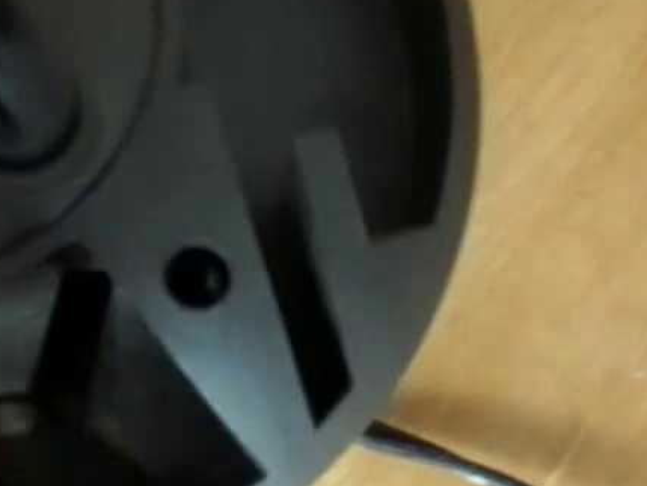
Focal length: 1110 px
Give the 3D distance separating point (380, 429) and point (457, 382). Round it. Straight line: 2cm.
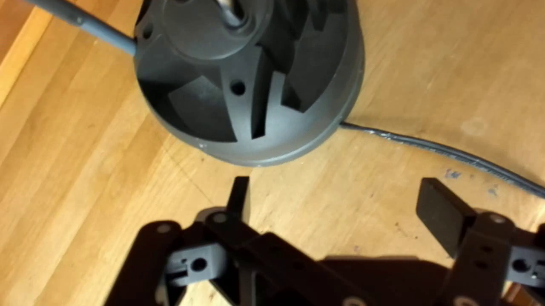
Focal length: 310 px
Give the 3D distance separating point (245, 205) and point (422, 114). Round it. Straight line: 16cm.
